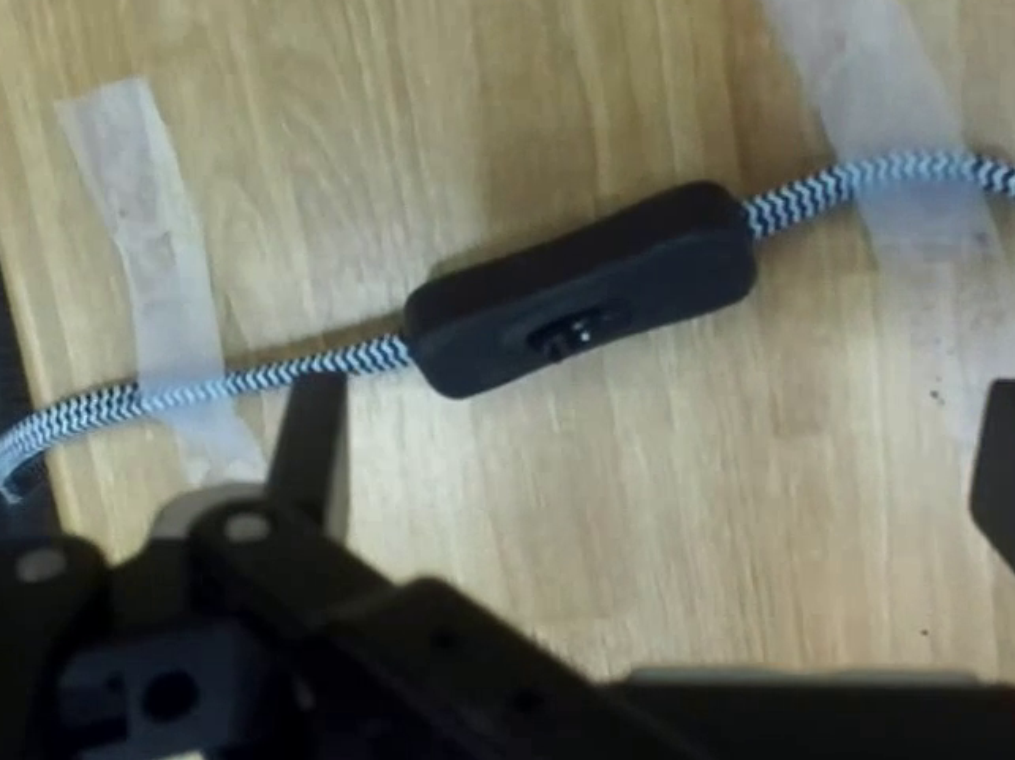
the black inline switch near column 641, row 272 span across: 1.9 cm
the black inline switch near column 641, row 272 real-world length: 5.6 cm
